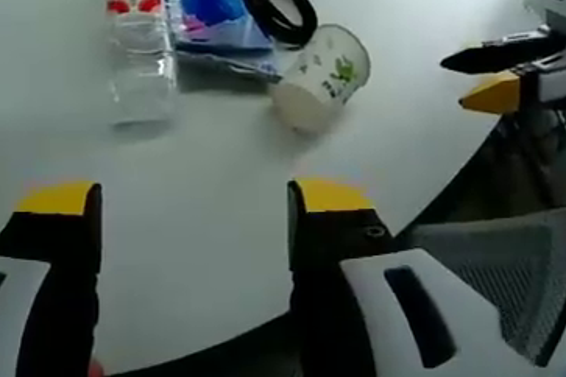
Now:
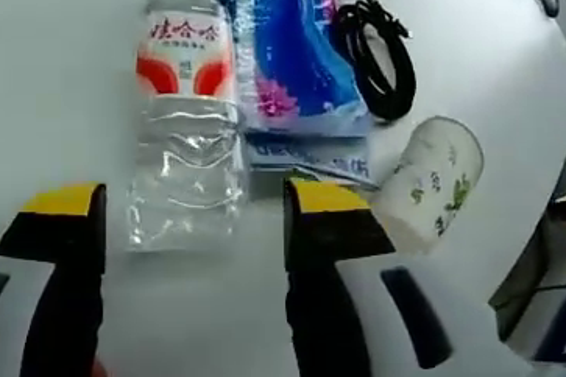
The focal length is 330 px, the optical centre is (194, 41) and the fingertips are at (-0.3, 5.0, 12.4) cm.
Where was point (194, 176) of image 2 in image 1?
[149, 73]
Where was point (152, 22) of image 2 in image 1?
out of view
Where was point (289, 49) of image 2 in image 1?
out of view
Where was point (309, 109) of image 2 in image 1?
[223, 33]
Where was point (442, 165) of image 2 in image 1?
[321, 50]
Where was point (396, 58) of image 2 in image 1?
[301, 7]
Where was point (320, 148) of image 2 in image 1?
[235, 57]
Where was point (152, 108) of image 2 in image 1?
[117, 32]
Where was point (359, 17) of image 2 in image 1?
out of view
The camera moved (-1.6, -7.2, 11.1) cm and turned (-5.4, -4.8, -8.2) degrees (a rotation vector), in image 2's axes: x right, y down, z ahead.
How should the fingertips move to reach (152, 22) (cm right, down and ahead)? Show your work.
Match in image 1: out of view, so can't triangulate
Depth by eye ≈ 15.8 cm
Right of the camera = (x - centre x) × depth / focal length = (152 - 194) × 15.8 / 330 = -2.0 cm
Down from the camera = (y - centre y) × depth / focal length = (22 - 41) × 15.8 / 330 = -0.9 cm
Offset = (right, down, depth) - fingertips = (-2.0, -0.9, 15.8) - (-0.3, 5.0, 12.4) = (-1.7, -5.9, 3.4) cm
Is that point where the fingertips would close? no
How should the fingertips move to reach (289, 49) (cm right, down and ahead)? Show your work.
Match in image 1: out of view, so can't triangulate
Depth by eye ≈ 19.8 cm
Right of the camera ≈ 5.9 cm
Down from the camera ≈ 0.5 cm
Offset = (right, down, depth) - fingertips = (5.9, 0.5, 19.8) - (-0.3, 5.0, 12.4) = (6.2, -4.5, 7.4) cm
Is that point where the fingertips would close? no
